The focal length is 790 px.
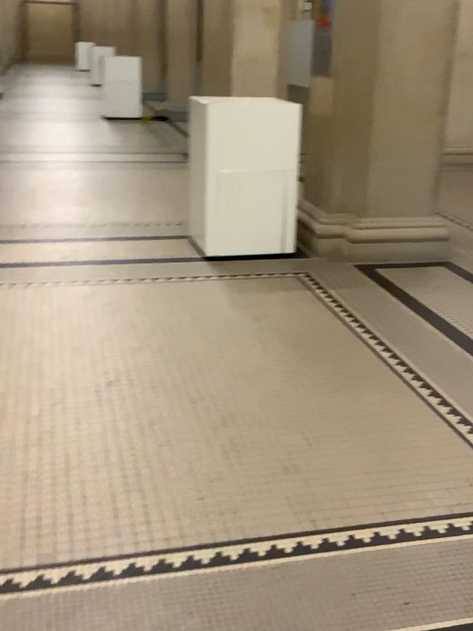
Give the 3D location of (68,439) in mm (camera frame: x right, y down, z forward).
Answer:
(-589, 435, 2844)

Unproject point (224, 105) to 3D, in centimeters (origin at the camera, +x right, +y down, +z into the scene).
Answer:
(-8, -131, 489)

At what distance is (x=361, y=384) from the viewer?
336 centimetres

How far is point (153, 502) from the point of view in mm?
2492

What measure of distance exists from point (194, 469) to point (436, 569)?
852 mm

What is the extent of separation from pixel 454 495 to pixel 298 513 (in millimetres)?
524

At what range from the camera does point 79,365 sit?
346 cm

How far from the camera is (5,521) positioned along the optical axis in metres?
2.39

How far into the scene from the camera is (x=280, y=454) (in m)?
2.78

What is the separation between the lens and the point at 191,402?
10.3 feet

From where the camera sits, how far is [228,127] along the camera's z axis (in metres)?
4.86

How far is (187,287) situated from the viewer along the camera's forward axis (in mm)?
4531

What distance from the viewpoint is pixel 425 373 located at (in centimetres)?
348

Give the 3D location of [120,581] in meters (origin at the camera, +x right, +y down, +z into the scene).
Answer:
(-0.30, 0.70, 2.16)
